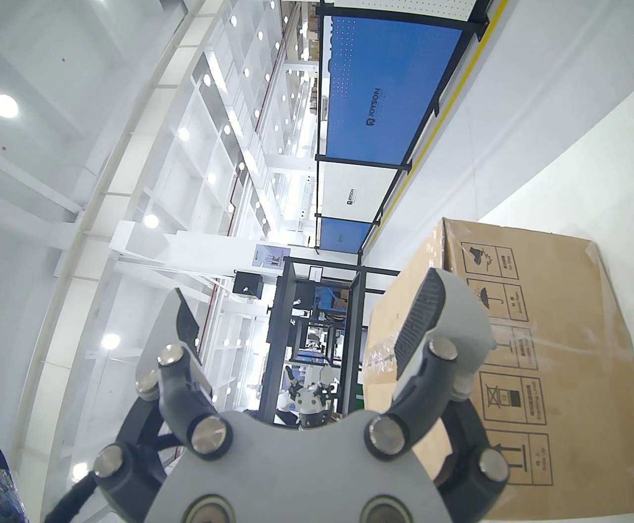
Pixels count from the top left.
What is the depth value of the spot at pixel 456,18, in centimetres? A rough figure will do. It's 144 centimetres away.
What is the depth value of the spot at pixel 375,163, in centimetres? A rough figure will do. It's 283 centimetres away.
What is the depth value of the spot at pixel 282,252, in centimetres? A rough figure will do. It's 381 centimetres away.
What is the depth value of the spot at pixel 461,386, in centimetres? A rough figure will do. It's 7 centimetres away.
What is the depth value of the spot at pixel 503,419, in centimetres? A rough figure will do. It's 15 centimetres away.
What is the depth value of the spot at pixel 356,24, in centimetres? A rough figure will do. It's 161 centimetres away.
